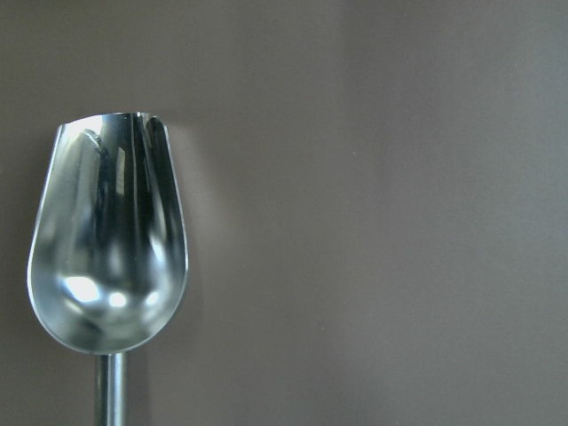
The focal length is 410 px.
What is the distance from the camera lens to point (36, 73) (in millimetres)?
275

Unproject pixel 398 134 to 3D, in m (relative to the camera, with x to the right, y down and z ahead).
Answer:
(0.071, -0.048, 0.257)

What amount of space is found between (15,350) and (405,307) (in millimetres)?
275

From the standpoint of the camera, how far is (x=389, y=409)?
0.890 ft

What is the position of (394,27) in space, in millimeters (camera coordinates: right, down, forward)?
(67, -113, 252)

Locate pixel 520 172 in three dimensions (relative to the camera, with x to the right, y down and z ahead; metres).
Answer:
(0.144, -0.024, 0.252)

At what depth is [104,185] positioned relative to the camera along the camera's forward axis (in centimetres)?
26.0

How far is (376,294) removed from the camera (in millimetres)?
266

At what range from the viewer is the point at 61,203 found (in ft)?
0.86

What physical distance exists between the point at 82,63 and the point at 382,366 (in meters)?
0.28

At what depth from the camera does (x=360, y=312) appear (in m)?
0.27

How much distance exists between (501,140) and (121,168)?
0.24 meters

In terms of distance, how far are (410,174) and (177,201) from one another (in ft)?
0.49

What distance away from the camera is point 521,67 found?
247 millimetres

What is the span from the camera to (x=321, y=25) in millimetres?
256

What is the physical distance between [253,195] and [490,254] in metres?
0.15

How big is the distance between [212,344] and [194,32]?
0.21 m

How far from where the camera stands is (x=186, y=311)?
0.28 metres
